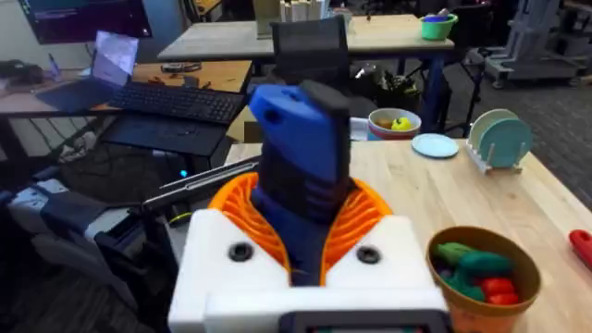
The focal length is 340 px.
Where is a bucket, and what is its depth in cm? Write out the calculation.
Position in the image: (435, 29)
Edges: (422, 29), (451, 26)
Span in pixels = sqrt((451 - 422)^2 + (29 - 26)^2) = 29 px
Real span ≈ 17.4 cm
Distance from the camera = focal length * real span / span in pixels = 340 * 17.4 / 29 = 204.0 cm
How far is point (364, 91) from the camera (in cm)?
267.3
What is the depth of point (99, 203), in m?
0.425
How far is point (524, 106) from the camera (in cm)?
315.4
